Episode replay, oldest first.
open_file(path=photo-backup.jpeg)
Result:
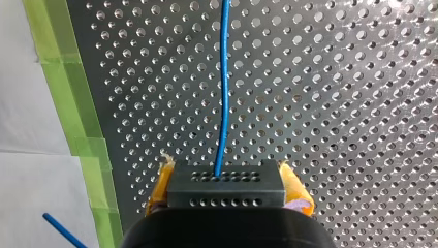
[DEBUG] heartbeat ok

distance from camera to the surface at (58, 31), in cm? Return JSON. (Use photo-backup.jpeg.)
{"result_cm": 33.8}
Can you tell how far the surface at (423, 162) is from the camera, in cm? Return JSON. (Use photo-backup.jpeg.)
{"result_cm": 34.6}
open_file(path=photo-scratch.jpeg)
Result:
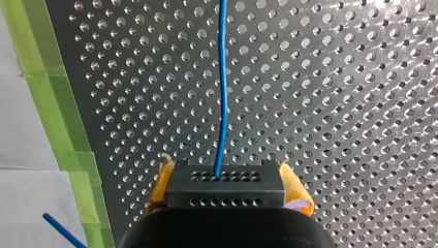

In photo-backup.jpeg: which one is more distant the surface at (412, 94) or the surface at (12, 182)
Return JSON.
{"result": "surface at (12, 182)"}
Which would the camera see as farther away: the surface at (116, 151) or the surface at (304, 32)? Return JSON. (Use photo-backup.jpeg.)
{"result": "surface at (116, 151)"}
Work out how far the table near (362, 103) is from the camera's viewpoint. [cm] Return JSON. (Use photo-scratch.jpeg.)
{"result_cm": 31.9}
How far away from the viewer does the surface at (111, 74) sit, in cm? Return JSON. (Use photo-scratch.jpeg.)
{"result_cm": 33.6}
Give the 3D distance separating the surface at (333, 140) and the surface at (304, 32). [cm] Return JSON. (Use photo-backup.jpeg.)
{"result_cm": 12.3}
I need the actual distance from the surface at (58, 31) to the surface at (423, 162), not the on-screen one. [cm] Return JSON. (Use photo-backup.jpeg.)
{"result_cm": 42.5}
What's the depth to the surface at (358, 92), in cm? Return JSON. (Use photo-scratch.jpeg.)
{"result_cm": 31.5}
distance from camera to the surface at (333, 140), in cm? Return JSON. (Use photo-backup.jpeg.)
{"result_cm": 34.9}
